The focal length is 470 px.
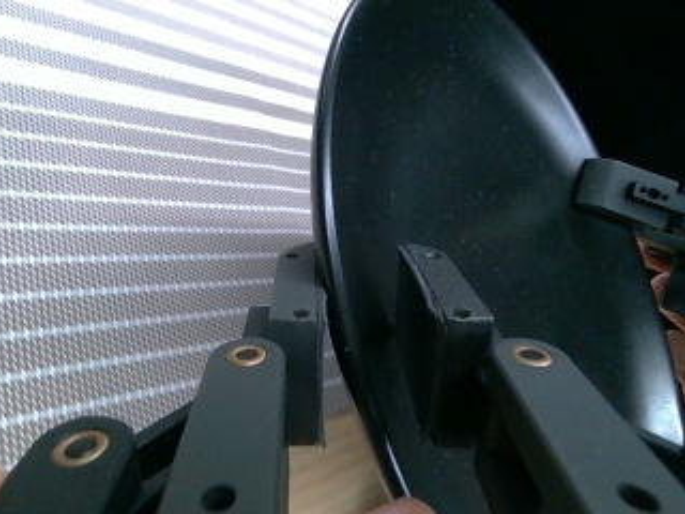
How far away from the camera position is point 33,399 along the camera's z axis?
136 mm

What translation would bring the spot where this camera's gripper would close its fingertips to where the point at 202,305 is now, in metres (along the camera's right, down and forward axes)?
(-0.061, 0.012, 0.073)

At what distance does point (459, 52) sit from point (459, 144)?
0.141 feet

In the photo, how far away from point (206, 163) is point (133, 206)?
4.7 centimetres

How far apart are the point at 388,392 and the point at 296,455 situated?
0.103 meters

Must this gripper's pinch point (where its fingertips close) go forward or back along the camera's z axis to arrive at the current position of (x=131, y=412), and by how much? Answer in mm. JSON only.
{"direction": "forward", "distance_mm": 39}

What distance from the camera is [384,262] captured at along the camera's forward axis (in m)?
0.127

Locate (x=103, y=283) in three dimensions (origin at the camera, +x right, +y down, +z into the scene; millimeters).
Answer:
(-87, 10, 164)

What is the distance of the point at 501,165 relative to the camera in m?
0.196

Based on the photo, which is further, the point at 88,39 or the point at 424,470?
the point at 88,39

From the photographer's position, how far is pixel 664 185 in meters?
0.213

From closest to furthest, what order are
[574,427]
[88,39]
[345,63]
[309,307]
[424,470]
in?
[574,427], [309,307], [424,470], [345,63], [88,39]

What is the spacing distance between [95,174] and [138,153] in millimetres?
24

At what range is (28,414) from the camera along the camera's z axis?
0.438 ft

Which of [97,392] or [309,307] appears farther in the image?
[97,392]

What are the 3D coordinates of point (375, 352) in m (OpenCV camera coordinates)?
(0.007, 0.021, 0.103)

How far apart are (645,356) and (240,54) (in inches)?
10.28

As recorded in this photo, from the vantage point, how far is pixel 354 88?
0.468ft

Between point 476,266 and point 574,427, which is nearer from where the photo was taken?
point 574,427

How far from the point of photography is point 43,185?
0.540 feet

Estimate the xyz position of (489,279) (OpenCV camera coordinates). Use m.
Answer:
(0.055, 0.008, 0.177)

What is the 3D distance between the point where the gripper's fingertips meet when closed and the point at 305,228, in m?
0.137

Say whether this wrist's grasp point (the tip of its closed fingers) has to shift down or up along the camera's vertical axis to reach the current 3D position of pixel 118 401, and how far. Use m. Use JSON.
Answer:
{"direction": "down", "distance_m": 0.041}

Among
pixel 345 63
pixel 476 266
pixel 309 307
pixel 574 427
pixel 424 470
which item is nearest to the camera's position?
pixel 574 427

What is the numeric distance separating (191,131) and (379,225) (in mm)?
132

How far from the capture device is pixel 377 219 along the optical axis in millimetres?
135

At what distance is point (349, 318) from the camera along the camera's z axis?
9.1cm
